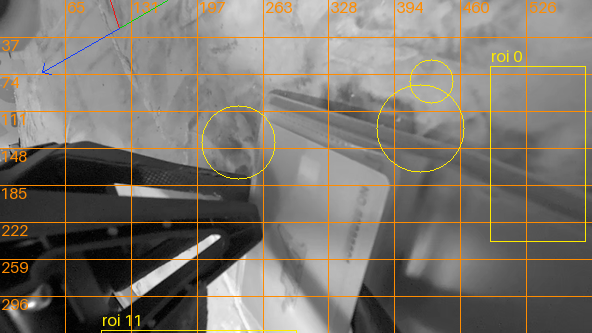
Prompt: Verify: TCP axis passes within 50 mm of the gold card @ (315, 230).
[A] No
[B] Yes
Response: [B]

